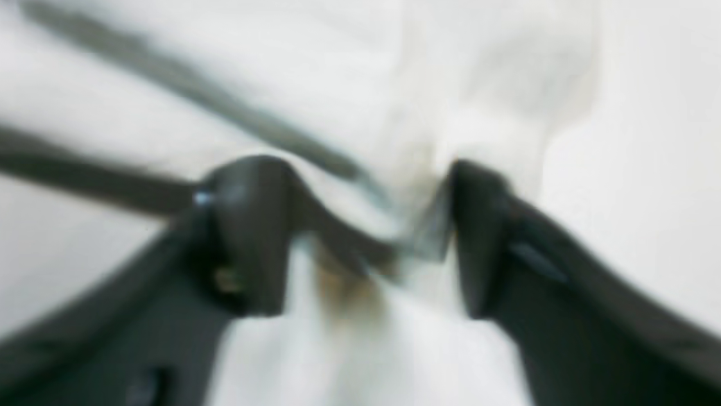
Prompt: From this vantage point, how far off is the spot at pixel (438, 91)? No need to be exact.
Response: 13 cm.

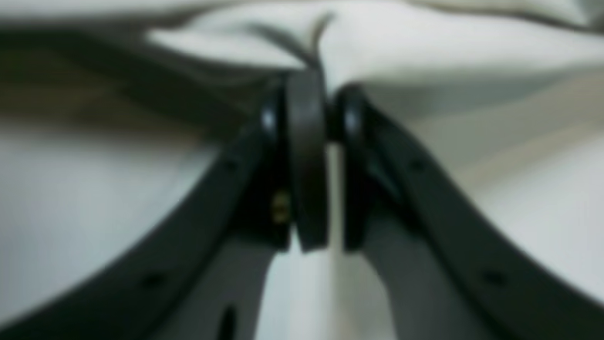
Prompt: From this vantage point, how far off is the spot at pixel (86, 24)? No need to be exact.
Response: 12 cm.

